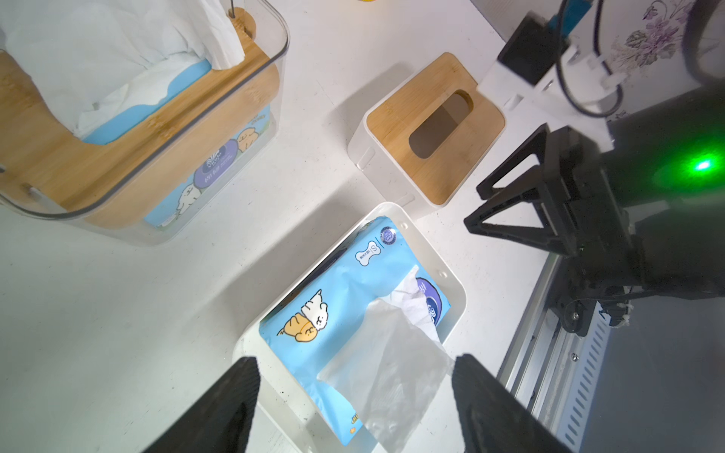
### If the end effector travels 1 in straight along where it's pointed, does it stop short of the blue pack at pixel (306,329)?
yes

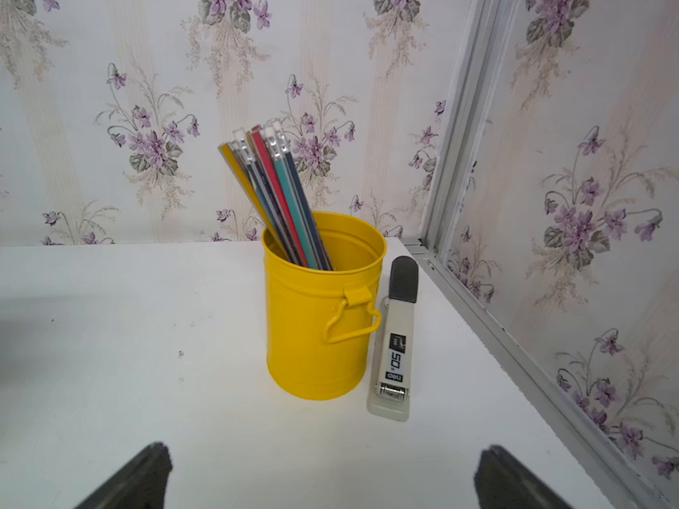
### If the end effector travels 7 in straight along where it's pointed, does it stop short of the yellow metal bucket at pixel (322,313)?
no

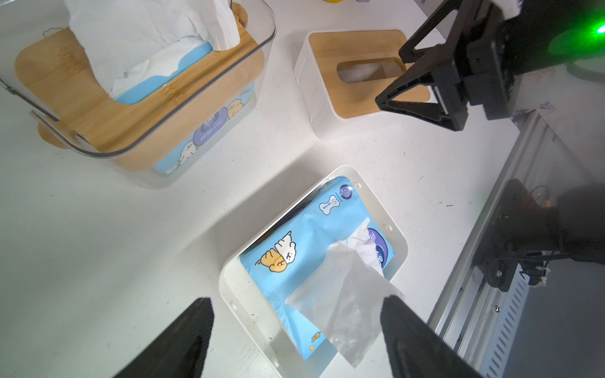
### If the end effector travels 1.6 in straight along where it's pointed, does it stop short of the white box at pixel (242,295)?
yes

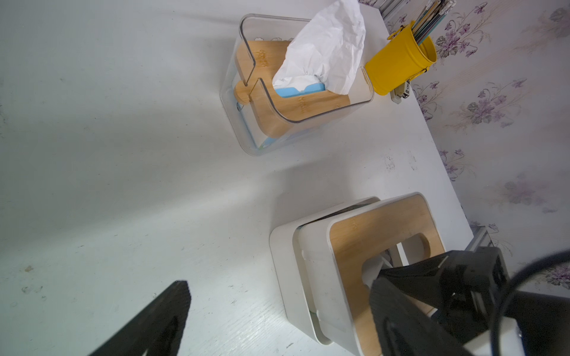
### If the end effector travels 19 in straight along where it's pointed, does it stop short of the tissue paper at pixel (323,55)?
no

